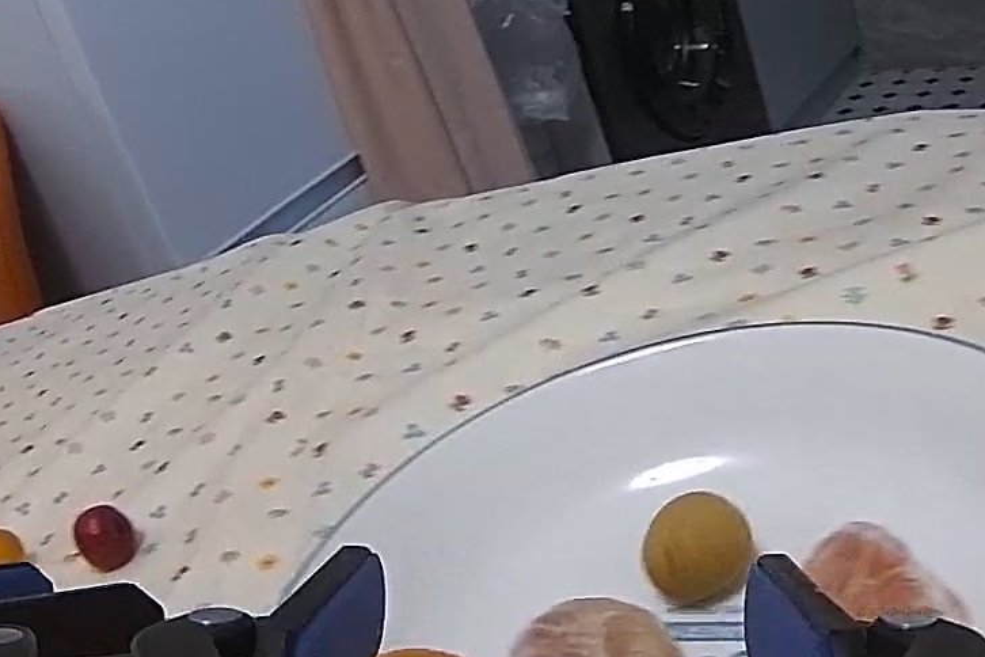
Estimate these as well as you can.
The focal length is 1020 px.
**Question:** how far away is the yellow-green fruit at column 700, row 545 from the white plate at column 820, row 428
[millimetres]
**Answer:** 50 millimetres

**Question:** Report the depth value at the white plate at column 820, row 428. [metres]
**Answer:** 0.268 metres

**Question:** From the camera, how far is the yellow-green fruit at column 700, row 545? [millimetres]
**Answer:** 245 millimetres

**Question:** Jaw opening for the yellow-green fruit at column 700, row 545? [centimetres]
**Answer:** 2.7 centimetres

